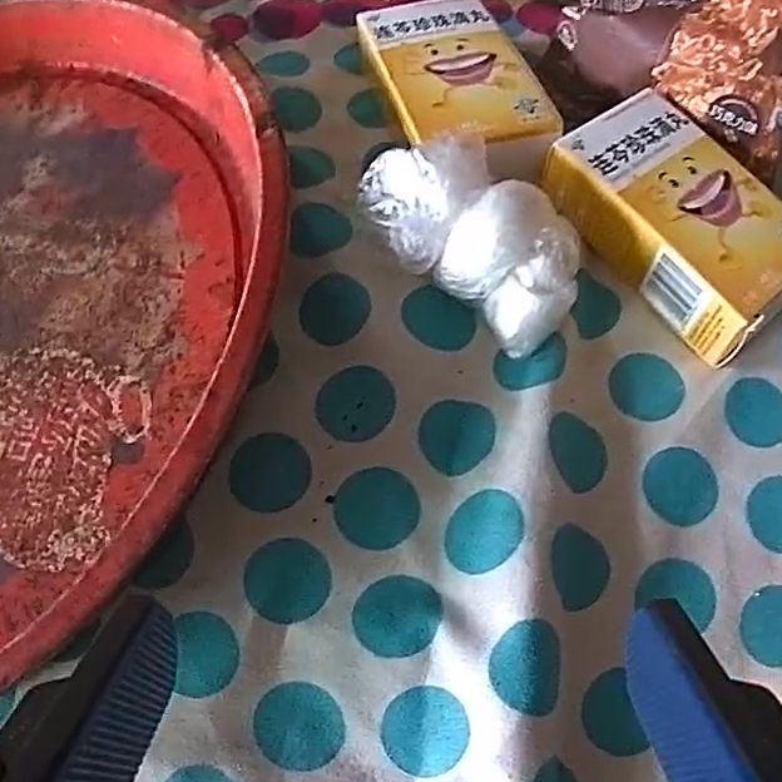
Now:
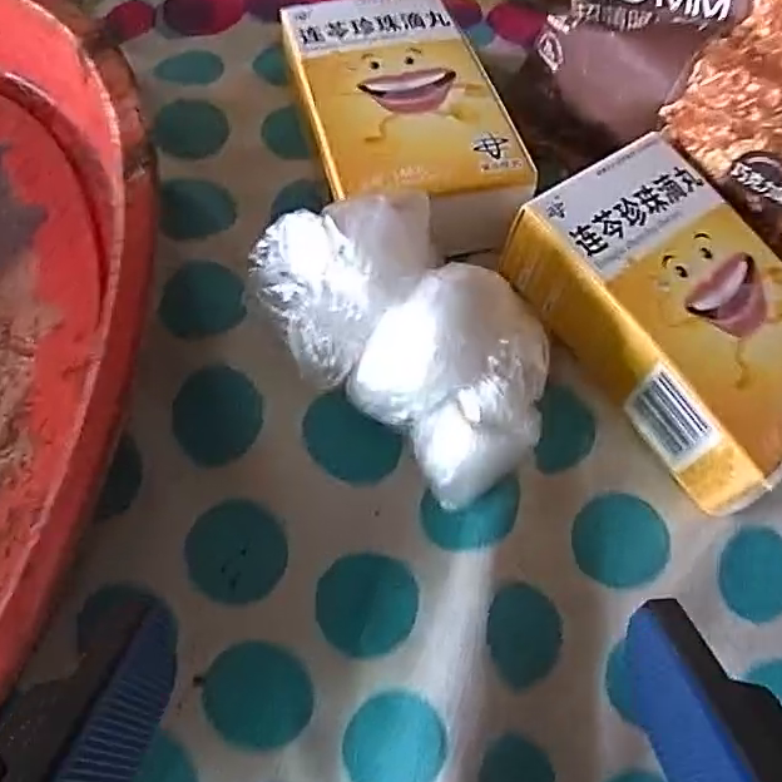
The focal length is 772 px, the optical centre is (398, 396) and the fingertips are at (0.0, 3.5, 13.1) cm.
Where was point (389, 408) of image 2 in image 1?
[466, 286]
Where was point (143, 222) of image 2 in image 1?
[277, 168]
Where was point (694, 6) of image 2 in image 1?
out of view
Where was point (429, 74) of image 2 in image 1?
[476, 56]
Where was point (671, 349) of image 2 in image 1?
[669, 235]
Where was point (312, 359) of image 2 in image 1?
[409, 253]
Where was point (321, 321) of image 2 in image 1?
[413, 226]
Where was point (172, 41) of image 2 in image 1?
[265, 44]
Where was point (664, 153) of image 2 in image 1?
[657, 102]
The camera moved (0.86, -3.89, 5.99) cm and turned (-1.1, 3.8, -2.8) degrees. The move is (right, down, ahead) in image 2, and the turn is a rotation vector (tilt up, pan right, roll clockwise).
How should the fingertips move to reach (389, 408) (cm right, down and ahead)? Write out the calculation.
Same point in image 1: (466, 286)
Lens distortion: small
Without the rotation = (466, 286) rotated by (1.1, -3.8, 2.8) degrees = (420, 273)
Parallax in y = 273 - 408 = -135 px
Pixels from centre = 273 - 396 = -123 px
Depth = (focal length × move down - pixels from centre × move ahead) / parallax = (772 × (-3.89) - (-123) × 5.99) / (-135) = (-3003.08 - (-736.77)) / (-135) = -2266.31 / (-135) = 16.8 cm
Right of the camera = (x - centre x) × depth / focal length = (389 - 398) × 16.8 / 772 = -0.2 cm
Down from the camera = (y - centre y) × depth / focal length = (408 - 396) × 16.8 / 772 = 0.3 cm
From the fingertips = (right, down, depth) - fingertips = (-0.2, 0.3, 16.8) - (0.0, 3.5, 13.1) = (-0.2, -3.2, 3.7) cm
Between the fingers? no
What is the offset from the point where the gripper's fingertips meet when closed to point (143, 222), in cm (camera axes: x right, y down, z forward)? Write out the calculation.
Same point in image 1: (277, 168)
Lens distortion: too large to triangulate
Estimated depth ≈ 16.3 cm
Right of the camera ≈ -5.7 cm
Down from the camera ≈ -3.9 cm
From the fingertips = (right, down, depth) - fingertips = (-5.7, -3.9, 16.3) - (0.0, 3.5, 13.1) = (-5.7, -7.4, 3.2) cm
Between the fingers? no
